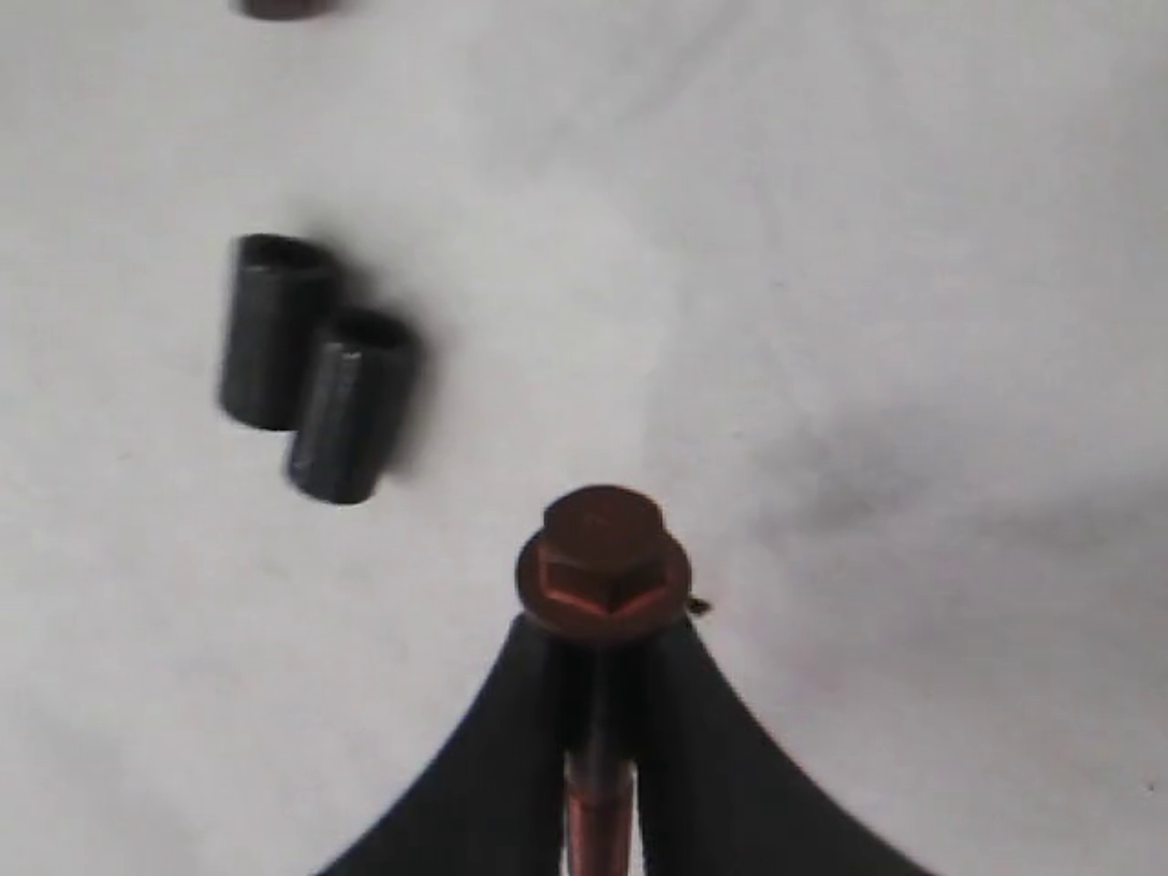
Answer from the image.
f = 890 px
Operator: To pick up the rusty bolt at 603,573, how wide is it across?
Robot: About 0.6 in.
